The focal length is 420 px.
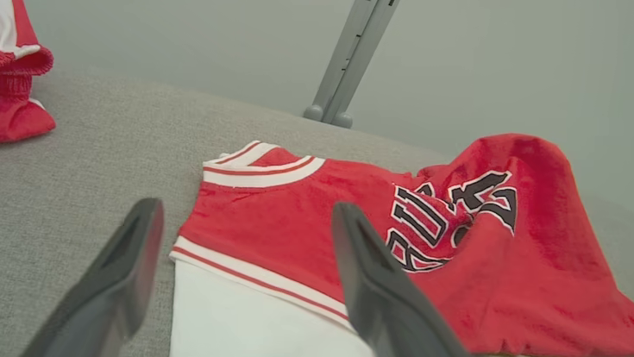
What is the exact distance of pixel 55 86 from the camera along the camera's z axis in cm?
36.9

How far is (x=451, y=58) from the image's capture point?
36.19 inches

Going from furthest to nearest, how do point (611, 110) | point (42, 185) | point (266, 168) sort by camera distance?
point (611, 110)
point (266, 168)
point (42, 185)

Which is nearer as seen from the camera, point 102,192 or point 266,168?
point 102,192

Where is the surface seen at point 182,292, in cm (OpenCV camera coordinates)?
(-7.9, 6.8, 23.8)

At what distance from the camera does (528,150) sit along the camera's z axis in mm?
418

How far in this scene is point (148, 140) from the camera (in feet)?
1.149

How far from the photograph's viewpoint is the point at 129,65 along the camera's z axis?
79.1 centimetres

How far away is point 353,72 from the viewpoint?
0.904 metres

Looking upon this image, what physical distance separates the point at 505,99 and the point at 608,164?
34.6cm

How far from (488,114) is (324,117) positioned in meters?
0.356

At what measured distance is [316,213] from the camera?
314 mm

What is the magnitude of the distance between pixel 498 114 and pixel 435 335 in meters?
1.016

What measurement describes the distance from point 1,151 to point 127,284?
280mm

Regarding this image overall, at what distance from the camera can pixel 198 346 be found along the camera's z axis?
21.9 cm

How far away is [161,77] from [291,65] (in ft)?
0.870

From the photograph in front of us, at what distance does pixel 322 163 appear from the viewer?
0.354 m

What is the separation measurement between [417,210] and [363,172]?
4.9cm

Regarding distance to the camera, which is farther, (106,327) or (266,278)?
(266,278)

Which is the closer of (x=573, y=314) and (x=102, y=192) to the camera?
(x=102, y=192)

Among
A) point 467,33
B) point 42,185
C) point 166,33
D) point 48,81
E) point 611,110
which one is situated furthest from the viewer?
point 611,110

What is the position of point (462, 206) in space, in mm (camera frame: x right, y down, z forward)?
(119, 24, 378)

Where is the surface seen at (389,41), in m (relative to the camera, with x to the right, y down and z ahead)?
(0.139, -0.269, 0.880)
